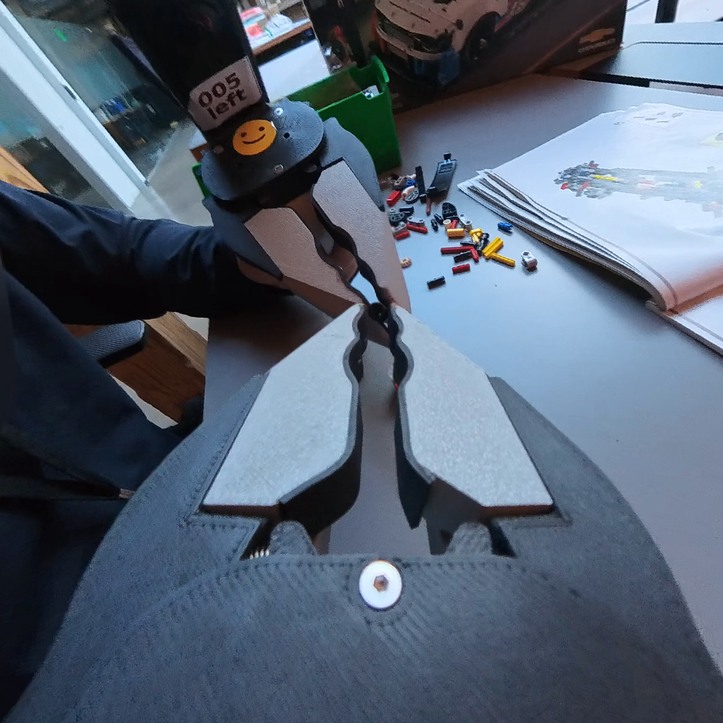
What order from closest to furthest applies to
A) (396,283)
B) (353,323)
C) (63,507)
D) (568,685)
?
(568,685) < (353,323) < (396,283) < (63,507)

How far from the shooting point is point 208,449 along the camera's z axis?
0.077 metres

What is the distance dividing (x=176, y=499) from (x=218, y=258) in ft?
1.050

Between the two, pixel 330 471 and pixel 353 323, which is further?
pixel 353 323

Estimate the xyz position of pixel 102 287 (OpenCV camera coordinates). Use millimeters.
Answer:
(-263, -77, 371)

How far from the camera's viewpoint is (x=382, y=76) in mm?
473

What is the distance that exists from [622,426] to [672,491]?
1.36 inches

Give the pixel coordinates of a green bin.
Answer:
(345, 116)

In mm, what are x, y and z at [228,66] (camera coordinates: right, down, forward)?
(-63, -142, 165)

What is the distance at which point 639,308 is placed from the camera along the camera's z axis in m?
0.217

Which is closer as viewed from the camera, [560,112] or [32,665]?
[32,665]

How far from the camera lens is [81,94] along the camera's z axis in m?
4.158

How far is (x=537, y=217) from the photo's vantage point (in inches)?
11.43

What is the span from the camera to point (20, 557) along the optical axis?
222mm

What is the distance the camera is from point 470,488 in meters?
0.068

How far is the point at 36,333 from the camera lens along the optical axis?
0.292 meters

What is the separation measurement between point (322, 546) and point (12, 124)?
516.1 centimetres

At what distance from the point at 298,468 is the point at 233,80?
20.0 centimetres
